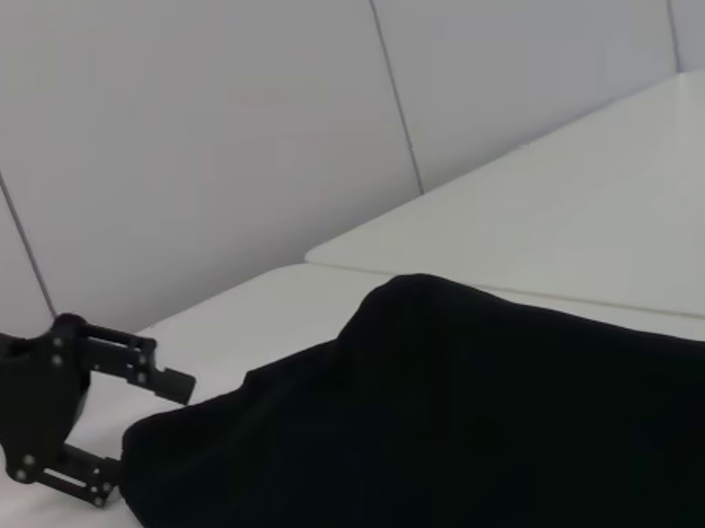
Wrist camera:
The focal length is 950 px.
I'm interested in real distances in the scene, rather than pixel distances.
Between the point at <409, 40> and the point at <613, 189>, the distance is 11.1 inches.
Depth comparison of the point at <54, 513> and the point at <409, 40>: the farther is the point at <409, 40>.
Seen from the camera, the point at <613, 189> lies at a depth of 31.3 inches.
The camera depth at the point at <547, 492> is 15.8 inches.
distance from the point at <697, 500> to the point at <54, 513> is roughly 13.0 inches
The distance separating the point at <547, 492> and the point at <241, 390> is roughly 9.3 inches.
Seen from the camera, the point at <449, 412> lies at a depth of 19.4 inches.
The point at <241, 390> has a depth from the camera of 23.1 inches.
